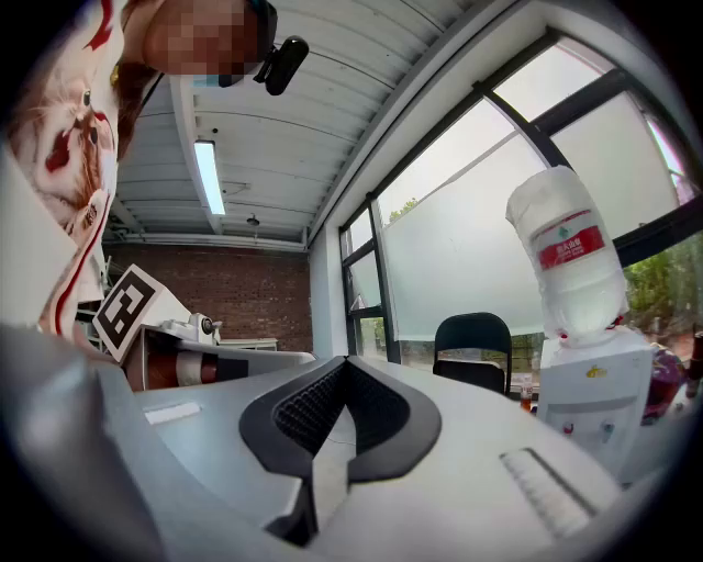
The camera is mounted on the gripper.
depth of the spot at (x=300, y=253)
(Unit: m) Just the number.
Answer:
3.39
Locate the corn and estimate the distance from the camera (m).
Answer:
no corn in this image
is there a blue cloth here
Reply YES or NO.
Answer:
NO
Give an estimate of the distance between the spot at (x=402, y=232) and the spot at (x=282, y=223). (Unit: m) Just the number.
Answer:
2.22
